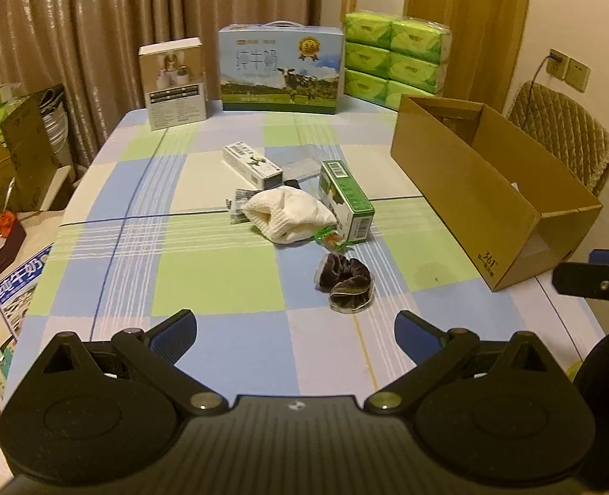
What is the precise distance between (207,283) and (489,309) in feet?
1.124

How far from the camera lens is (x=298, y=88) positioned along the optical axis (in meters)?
0.630

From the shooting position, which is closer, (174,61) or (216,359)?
(216,359)

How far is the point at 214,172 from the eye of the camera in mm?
489

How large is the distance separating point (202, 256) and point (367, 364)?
229mm

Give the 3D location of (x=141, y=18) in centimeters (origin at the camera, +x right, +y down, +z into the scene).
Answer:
(-75.1, -106.1, 97.2)

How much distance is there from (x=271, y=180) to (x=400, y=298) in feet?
0.830

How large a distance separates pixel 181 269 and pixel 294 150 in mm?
318

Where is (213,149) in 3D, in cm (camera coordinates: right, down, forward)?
(-17.1, -18.4, 54.0)

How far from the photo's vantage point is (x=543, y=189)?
16.30 inches

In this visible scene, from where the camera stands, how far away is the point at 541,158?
15.83 inches

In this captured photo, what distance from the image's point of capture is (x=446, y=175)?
404 millimetres

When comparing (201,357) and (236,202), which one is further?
(236,202)

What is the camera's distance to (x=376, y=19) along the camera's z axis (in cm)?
58.3

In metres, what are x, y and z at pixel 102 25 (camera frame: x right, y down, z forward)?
(-0.968, -1.065, 0.935)

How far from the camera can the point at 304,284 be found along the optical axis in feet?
1.132

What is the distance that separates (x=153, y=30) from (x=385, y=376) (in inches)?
62.54

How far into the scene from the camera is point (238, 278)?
1.131 ft

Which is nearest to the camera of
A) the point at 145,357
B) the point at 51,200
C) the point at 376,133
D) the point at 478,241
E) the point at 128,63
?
the point at 145,357

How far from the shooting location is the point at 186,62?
513mm

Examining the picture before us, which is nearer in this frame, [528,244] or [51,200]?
[528,244]

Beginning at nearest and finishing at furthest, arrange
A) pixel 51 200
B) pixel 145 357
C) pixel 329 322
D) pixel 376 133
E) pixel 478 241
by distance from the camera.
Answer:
pixel 145 357 → pixel 329 322 → pixel 478 241 → pixel 376 133 → pixel 51 200

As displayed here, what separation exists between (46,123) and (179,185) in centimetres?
116.8
